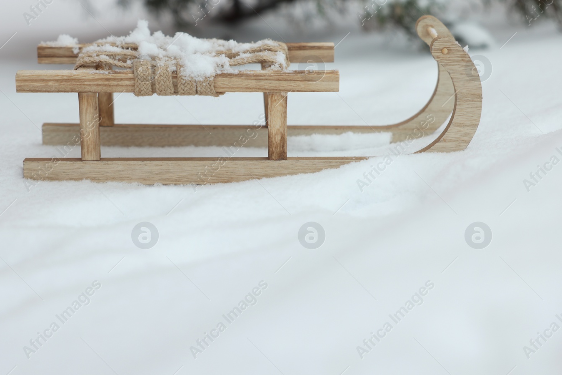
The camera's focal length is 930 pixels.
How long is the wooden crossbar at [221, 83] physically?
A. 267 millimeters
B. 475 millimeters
A. 267 millimeters
